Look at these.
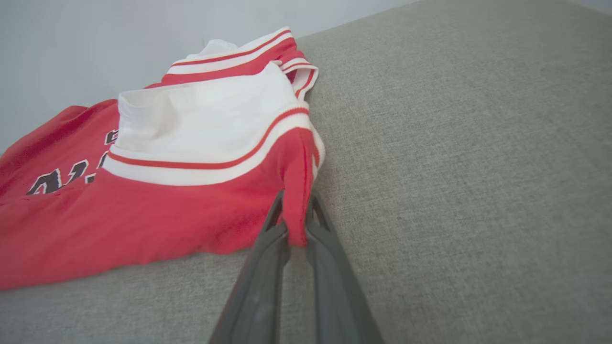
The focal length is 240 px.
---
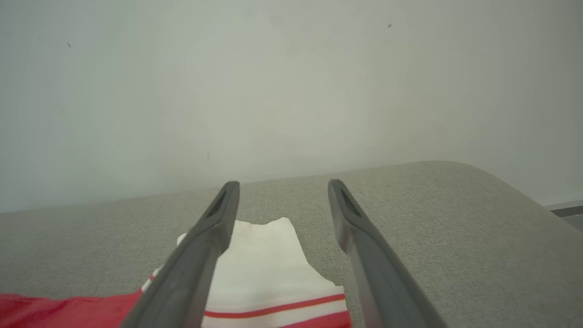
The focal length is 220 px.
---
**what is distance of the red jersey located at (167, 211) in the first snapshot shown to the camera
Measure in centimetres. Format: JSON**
{"estimate_cm": 13.6}

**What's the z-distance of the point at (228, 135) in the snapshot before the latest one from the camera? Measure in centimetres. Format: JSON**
{"estimate_cm": 15.9}

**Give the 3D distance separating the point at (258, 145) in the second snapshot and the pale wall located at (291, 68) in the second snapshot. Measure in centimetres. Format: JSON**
{"estimate_cm": 16.2}

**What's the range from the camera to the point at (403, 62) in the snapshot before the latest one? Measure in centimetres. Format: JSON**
{"estimate_cm": 18.3}

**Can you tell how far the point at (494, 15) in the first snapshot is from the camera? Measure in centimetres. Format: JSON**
{"estimate_cm": 20.3}

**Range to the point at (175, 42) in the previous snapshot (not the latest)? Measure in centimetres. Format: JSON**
{"estimate_cm": 43.4}

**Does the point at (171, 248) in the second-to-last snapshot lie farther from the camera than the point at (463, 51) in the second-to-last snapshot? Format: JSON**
{"estimate": false}

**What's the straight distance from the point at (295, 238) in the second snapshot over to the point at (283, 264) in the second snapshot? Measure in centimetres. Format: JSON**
{"estimate_cm": 3.3}

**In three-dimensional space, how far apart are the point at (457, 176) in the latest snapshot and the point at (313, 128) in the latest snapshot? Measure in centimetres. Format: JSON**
{"estimate_cm": 26.1}

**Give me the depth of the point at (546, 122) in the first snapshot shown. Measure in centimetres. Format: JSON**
{"estimate_cm": 11.8}

